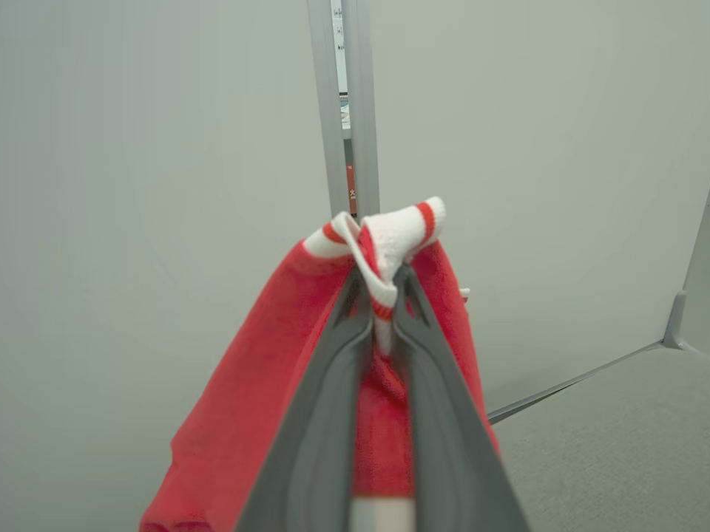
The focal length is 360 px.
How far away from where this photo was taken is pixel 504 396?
0.794 meters

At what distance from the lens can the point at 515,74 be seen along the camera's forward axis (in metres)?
0.509

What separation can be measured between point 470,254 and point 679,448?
1.260 feet

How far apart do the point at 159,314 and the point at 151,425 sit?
0.195 meters

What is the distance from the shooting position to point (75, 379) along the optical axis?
0.510 m

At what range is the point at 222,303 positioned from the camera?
537 mm

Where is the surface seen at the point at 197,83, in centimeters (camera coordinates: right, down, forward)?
(-18.7, -21.8, 42.4)

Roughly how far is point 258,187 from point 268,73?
0.143 meters

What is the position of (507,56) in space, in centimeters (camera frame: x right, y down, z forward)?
(21.9, -30.1, 49.4)

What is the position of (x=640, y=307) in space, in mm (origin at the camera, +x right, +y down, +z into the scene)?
(679, 98, 822)

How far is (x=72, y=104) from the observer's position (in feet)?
1.299

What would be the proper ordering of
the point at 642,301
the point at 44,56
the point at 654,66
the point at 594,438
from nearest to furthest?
the point at 44,56, the point at 594,438, the point at 654,66, the point at 642,301

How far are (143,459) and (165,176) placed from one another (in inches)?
17.92

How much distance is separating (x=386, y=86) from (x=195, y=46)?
0.758 ft

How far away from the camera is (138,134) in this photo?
42.7cm

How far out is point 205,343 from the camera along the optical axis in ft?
1.809

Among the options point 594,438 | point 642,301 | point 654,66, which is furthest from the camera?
point 642,301

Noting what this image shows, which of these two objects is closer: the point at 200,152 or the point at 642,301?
the point at 200,152

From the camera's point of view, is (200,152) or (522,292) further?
(522,292)

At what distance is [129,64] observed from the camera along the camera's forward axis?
398 millimetres

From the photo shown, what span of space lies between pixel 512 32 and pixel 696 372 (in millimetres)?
618

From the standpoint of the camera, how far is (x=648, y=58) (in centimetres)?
56.6

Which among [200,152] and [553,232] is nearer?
[200,152]
